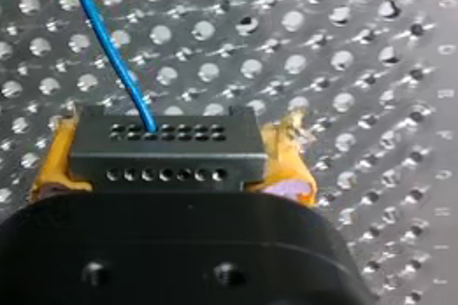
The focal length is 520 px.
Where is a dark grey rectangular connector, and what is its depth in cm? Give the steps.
Location: (204, 151)
Edge pixels: (72, 148), (264, 148)
Size in the image = 264 - 72 = 192 px
Real size ≈ 4.4 cm
Distance from the camera = focal length · real size / size in the image = 520 · 4.4 / 192 = 11.9 cm
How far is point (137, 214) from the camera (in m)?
0.086
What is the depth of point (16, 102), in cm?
26.7
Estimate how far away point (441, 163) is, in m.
0.244
